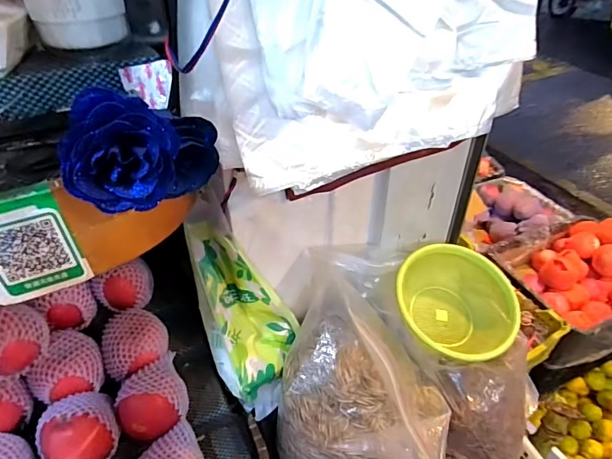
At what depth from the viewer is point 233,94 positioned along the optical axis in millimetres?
434

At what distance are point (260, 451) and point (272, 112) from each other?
52.7cm

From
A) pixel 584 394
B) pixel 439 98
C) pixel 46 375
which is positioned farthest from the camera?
pixel 584 394

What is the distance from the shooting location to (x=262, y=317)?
73.8 cm

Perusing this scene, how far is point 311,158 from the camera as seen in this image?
0.479 metres

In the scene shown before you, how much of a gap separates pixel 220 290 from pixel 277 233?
0.128 m

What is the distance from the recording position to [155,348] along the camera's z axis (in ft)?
2.139

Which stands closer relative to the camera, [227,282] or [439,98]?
[439,98]

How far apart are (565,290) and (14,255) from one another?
4.566 feet

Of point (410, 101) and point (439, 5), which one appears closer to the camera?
point (439, 5)

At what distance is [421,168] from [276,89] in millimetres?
344

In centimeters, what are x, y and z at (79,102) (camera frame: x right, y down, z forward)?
(-13.2, -7.2, 26.7)

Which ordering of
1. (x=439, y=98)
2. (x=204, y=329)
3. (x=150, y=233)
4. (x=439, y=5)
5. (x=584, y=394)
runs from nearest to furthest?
(x=439, y=5) → (x=150, y=233) → (x=439, y=98) → (x=204, y=329) → (x=584, y=394)

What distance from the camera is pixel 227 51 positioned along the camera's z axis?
0.413m

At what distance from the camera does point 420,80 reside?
46.5 centimetres

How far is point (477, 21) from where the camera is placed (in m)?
0.464

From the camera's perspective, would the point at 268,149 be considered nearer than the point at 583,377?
Yes

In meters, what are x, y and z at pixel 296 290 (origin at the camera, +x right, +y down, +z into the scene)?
(-0.016, 0.108, 0.757)

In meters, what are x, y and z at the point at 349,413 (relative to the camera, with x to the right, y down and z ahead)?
(0.062, 0.259, 0.586)

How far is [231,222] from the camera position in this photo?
2.003 ft

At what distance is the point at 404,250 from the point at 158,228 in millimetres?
480

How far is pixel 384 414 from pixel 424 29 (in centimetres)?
47.1

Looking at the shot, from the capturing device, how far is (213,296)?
67.8cm
